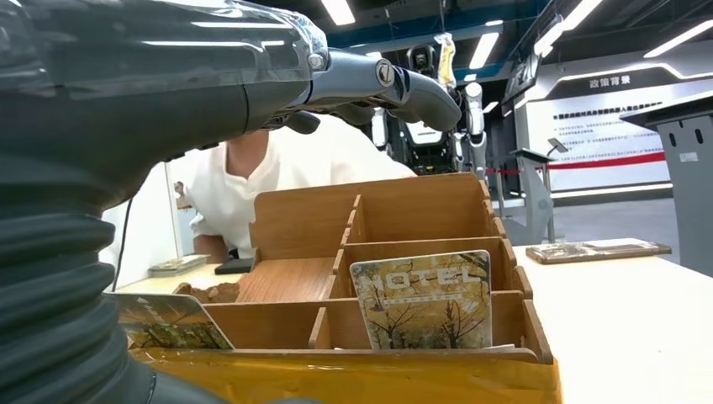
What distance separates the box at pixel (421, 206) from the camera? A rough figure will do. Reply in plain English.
Relative to the camera, the box at pixel (421, 206) sits at a depth of 29 cm.
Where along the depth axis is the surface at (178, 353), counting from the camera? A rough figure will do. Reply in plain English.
In camera coordinates, the surface at (178, 353) has a depth of 18 cm.
